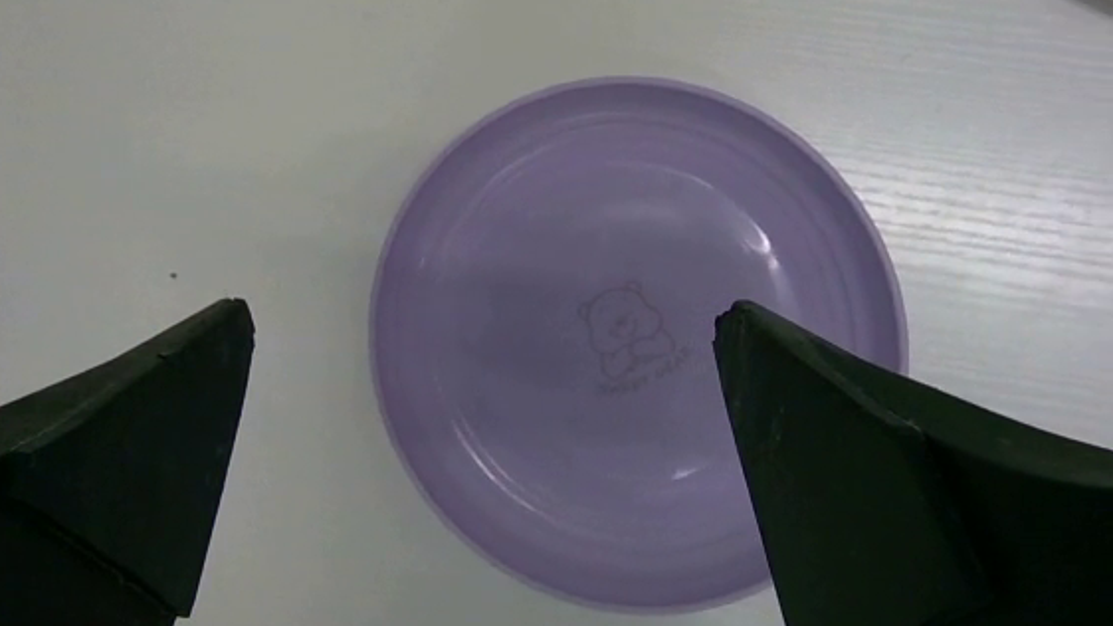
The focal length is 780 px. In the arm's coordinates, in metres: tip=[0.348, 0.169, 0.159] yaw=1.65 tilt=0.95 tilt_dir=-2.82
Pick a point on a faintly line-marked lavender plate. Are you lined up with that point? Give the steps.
Faintly line-marked lavender plate: pixel (567, 254)
Spot straight below the gripper: (616, 279)
Gap right in the image ≈ -0.019 m
Gap up in the image ≈ 0.011 m
Image right, in the arm's axes = (cos(yaw), sin(yaw)) = (cos(1.65), sin(1.65)) = (-0.079, 0.997)
Image up, in the arm's axes = (-sin(yaw), cos(yaw)) = (-0.997, -0.079)
Move = gap right · image right + gap up · image up = -0.019 · (-0.079, 0.997) + 0.011 · (-0.997, -0.079) = (-0.009, -0.020) m
Target = tip + move = (0.348, 0.169) + (-0.009, -0.020) = (0.339, 0.149) m
Length of the move = √((-0.009)² + (-0.020)²) = 0.022 m
Lined up (within 0.02 m)? 0.022 ≥ 0.02, so no
